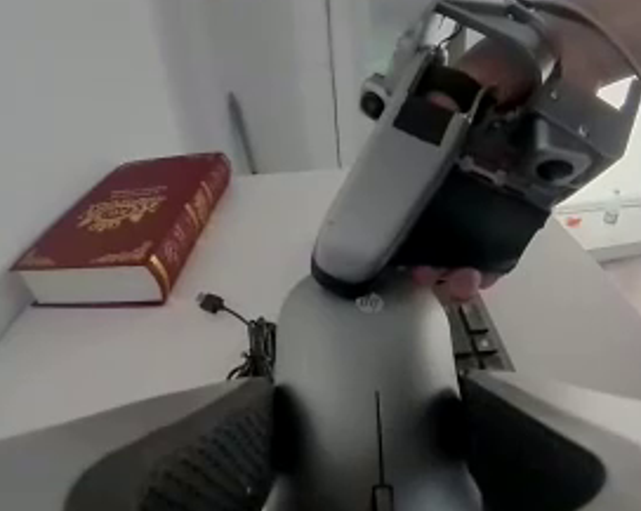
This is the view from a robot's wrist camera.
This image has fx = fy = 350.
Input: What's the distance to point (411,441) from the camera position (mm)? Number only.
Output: 105
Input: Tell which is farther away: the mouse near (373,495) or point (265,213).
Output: point (265,213)
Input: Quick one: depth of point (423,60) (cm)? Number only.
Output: 12.5
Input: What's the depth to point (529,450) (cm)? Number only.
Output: 7.9
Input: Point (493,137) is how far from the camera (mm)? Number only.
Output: 144
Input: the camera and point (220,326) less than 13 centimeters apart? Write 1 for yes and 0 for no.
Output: 0
